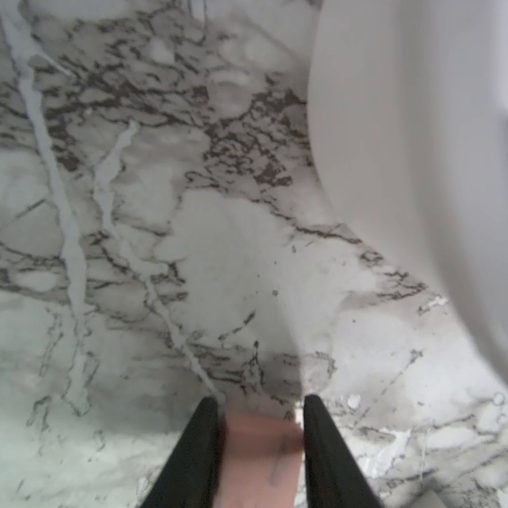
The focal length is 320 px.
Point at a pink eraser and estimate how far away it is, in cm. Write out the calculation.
Location: (251, 487)
Edges: (221, 460), (299, 470)
Size in the image = √((299 − 221)² + (470 − 460)²) = 79 px
Real size ≈ 1.9 cm
Distance = focal length × real size / size in the image = 320 × 1.9 / 79 = 7.7 cm
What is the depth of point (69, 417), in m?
0.08
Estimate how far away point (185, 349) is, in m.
0.08
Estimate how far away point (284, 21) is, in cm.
6.5
